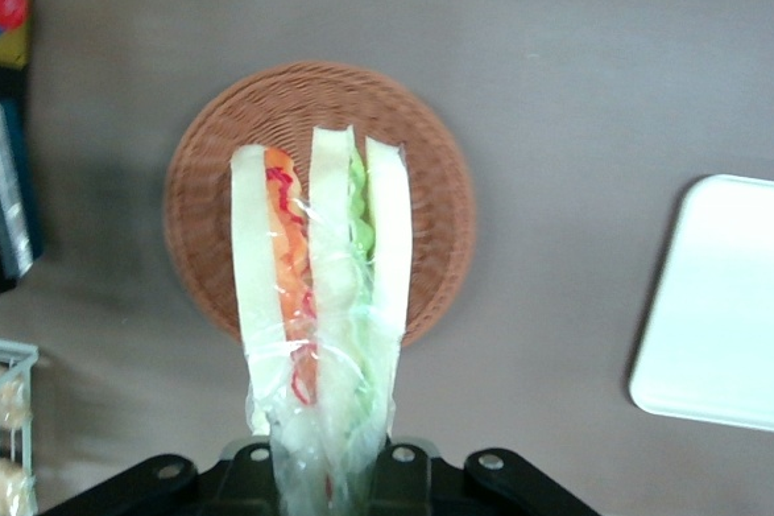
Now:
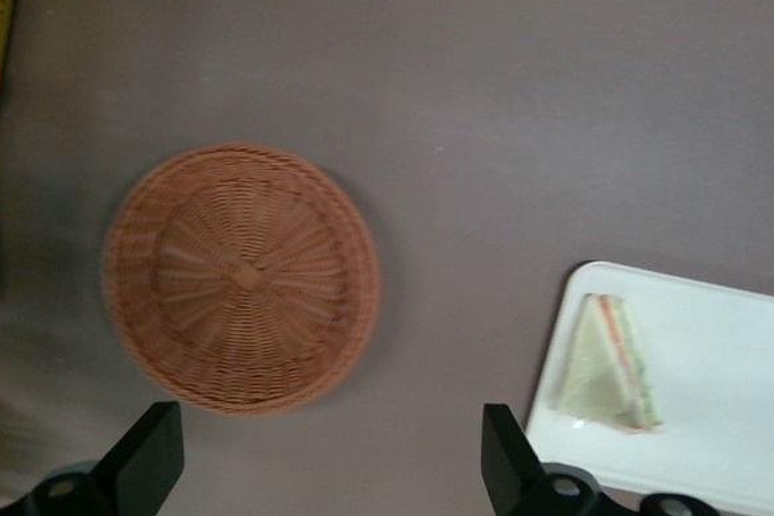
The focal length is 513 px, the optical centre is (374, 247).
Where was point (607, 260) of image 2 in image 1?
[731, 173]
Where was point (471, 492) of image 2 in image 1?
[572, 436]
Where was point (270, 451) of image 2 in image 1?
hidden
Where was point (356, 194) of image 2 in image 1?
[439, 116]
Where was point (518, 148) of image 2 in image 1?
[626, 48]
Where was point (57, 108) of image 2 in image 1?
[95, 41]
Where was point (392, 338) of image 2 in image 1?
[483, 276]
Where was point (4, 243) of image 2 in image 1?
[54, 198]
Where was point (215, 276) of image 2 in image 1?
hidden
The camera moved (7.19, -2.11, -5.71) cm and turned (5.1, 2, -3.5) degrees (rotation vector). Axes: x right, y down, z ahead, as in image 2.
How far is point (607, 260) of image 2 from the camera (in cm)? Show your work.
Same point in image 1: (731, 173)
Lens distortion: small
With the camera's turn undone = (731, 173) rotated by (-5.1, -2, 3.5) degrees = (705, 241)
Shift in x = 705 - 607 = 98 px
Pixels from centre = 705 - 374 = 331 px
Depth = (focal length * move right - pixels from centre * move ahead) / shift = (513 * 7.19 - 331 * (-5.71)) / 98 = (3688.47 - (-1890.01)) / 98 = 5578.48 / 98 = 56.9 cm
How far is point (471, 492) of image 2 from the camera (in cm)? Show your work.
Same point in image 1: (572, 436)
Lens distortion: small
With the camera's turn undone = (572, 436) rotated by (-5.1, -2, 3.5) degrees = (545, 499)
Shift in x = 545 - 471 = 74 px
Pixels from centre = 545 - 374 = 171 px
Depth = (focal length * move right - pixels from centre * move ahead) / shift = (513 * 7.19 - 171 * (-5.71)) / 74 = (3688.47 - (-976.41)) / 74 = 4664.88 / 74 = 63.0 cm
